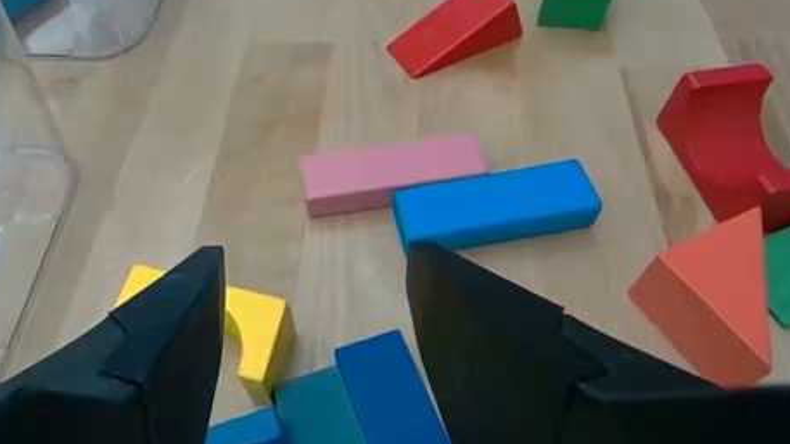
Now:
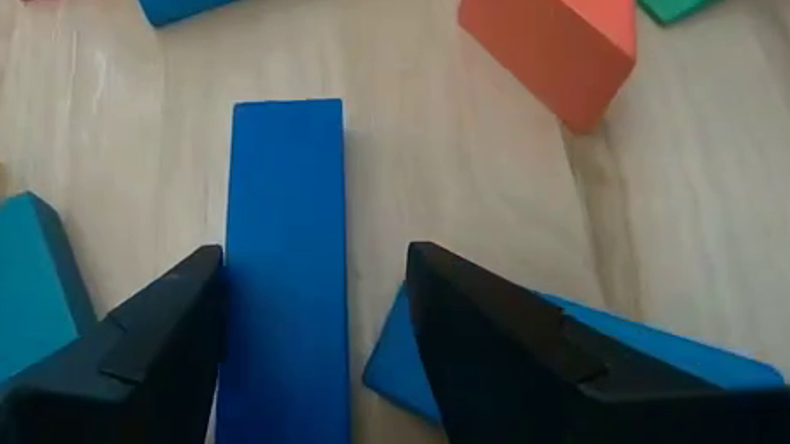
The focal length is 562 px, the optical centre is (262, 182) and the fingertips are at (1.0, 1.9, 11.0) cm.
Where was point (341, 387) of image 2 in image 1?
out of view
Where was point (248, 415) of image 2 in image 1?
out of view
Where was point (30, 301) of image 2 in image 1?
[343, 442]
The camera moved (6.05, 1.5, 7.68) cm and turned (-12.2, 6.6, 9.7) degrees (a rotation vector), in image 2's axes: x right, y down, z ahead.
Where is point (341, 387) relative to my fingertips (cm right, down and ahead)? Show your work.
Same point in image 1: out of view, so can't triangulate
Estimated depth ~ 9.9 cm
Right of the camera = (x - centre x) * depth / focal length = (341 - 262) * 9.9 / 562 = 1.4 cm
Down from the camera = (y - centre y) * depth / focal length = (387 - 182) * 9.9 / 562 = 3.6 cm
From the fingertips = (right, down, depth) - fingertips = (1.4, 3.6, 9.9) - (1.0, 1.9, 11.0) = (0.4, 1.7, -1.1) cm
Between the fingers? maybe
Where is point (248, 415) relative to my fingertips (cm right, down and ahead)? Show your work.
Same point in image 1: out of view, so can't triangulate
Estimated depth ~ 10.0 cm
Right of the camera = (x - centre x) * depth / focal length = (248 - 262) * 10.0 / 562 = -0.2 cm
Down from the camera = (y - centre y) * depth / focal length = (415 - 182) * 10.0 / 562 = 4.1 cm
From the fingertips = (right, down, depth) - fingertips = (-0.2, 4.1, 10.0) - (1.0, 1.9, 11.0) = (-1.2, 2.2, -1.0) cm
Between the fingers? maybe
